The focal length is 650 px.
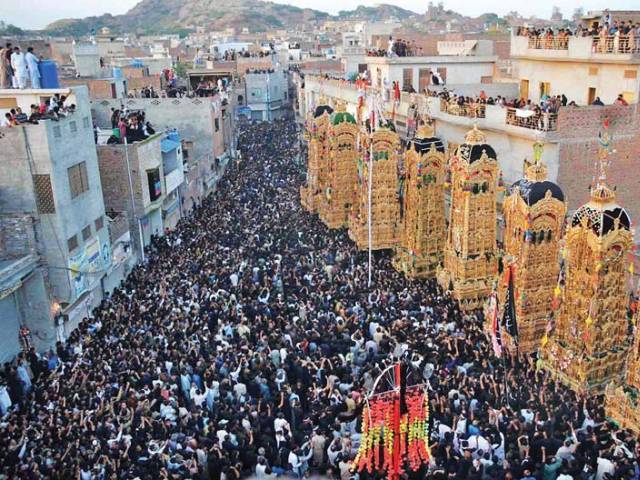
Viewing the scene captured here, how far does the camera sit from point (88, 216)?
61.4 feet

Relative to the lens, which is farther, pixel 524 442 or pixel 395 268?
pixel 395 268

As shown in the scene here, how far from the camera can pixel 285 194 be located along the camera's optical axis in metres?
31.3

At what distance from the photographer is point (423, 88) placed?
33.4 meters

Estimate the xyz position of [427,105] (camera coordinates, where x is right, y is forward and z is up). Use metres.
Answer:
(4.08, 24.52, 5.10)

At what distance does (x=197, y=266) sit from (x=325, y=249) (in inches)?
174

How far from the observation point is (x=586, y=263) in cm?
1277

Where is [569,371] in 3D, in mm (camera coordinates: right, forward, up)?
(5135, 13297, -2706)

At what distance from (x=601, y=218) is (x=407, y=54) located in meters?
26.1

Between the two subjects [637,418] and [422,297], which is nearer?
[637,418]

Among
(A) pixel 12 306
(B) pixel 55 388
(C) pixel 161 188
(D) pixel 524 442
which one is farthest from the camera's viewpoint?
(C) pixel 161 188

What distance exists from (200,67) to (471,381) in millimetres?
63007

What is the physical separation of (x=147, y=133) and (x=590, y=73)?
16.2 m

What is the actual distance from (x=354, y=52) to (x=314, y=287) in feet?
138

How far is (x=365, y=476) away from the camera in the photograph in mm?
10469

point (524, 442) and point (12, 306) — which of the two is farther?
point (12, 306)

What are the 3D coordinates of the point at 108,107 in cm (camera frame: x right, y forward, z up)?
(-1045, 3194, 655)

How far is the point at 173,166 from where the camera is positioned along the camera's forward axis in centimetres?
2798

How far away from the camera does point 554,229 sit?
14859 millimetres

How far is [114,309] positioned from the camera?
1800 cm

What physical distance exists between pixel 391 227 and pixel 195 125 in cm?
1630

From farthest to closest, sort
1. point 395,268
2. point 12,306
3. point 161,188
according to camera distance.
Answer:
point 161,188 > point 395,268 > point 12,306

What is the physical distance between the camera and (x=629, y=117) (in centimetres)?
1928
